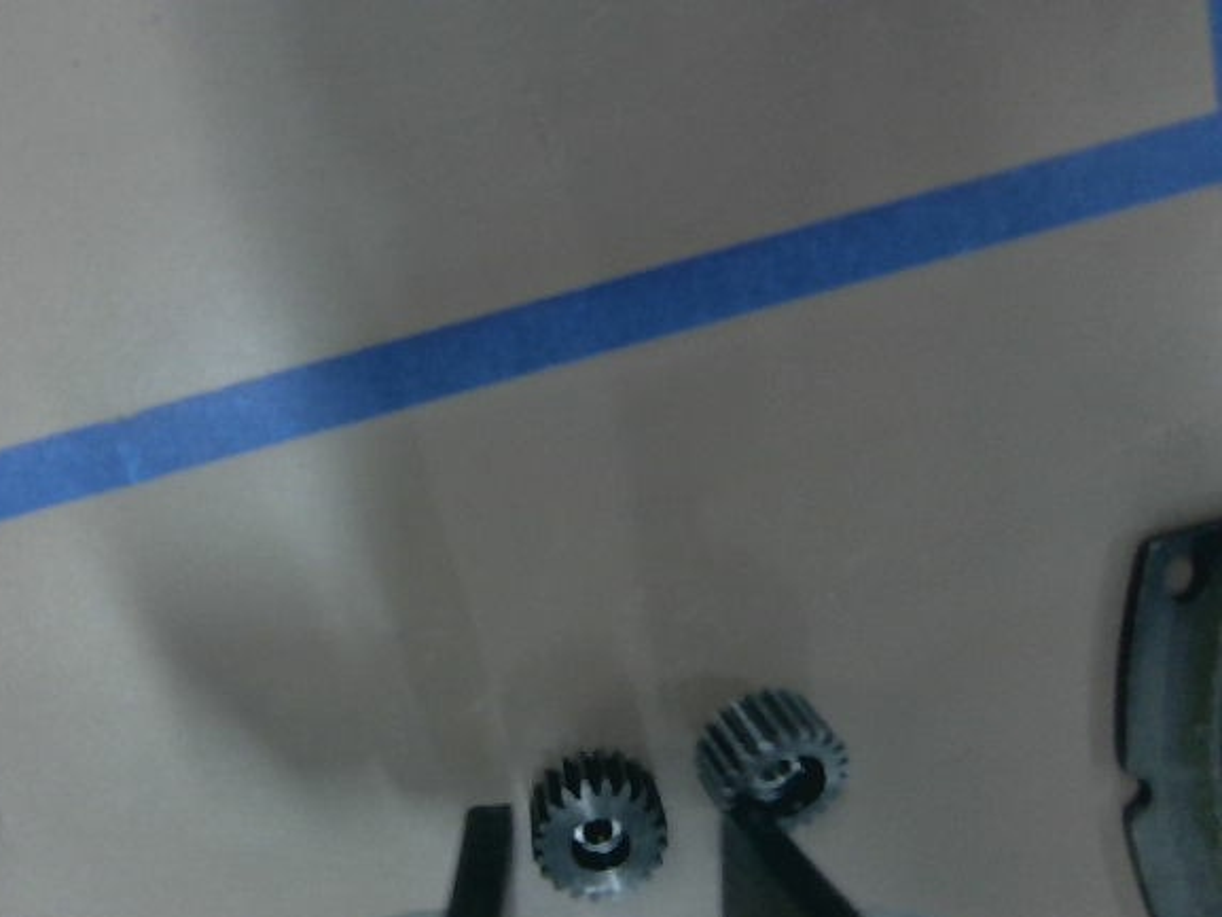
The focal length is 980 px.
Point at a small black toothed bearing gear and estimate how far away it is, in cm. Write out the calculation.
Pixel: (598, 820)
Endpoints: (599, 750), (599, 898)
Apparent span = 898 - 750 = 148 px
Real span ≈ 2.3 cm
Distance = focal length * real span / apparent span = 980 * 2.3 / 148 = 15.2 cm
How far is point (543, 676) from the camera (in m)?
0.157
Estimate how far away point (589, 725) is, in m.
0.160
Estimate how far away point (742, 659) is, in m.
0.159
